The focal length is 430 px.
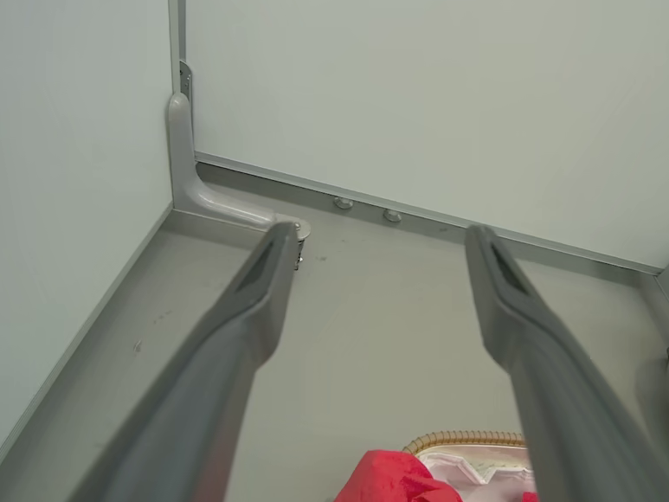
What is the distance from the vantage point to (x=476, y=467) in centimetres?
42.9

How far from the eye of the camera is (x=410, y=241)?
80.4cm

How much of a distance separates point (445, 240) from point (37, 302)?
655 mm

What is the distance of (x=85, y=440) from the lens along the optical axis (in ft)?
1.599

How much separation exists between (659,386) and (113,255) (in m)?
0.854

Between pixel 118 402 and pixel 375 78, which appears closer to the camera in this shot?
pixel 118 402

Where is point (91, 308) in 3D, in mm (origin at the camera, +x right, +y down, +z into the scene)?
(-264, 62, 486)

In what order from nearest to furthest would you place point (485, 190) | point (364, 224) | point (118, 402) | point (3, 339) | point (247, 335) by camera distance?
point (247, 335) → point (3, 339) → point (118, 402) → point (485, 190) → point (364, 224)

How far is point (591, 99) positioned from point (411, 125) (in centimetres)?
26.7

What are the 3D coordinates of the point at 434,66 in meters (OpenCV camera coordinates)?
(0.143, -0.263, 0.568)

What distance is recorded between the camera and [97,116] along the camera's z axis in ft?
1.276

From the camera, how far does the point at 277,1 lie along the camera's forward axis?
53.7 cm

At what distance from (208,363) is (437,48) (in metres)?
0.587

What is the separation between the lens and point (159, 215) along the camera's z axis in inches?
23.85

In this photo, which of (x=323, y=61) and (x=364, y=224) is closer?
(x=323, y=61)

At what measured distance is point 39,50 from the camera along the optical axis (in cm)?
29.5

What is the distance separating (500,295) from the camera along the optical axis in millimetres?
81

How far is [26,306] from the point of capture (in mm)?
374

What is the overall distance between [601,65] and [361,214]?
0.470 m

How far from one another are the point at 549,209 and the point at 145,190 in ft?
2.113

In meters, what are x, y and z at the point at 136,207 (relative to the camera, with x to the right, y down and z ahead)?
(-0.237, -0.054, 0.525)

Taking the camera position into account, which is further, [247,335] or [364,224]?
[364,224]

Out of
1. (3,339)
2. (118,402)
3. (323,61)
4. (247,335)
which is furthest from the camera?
(323,61)
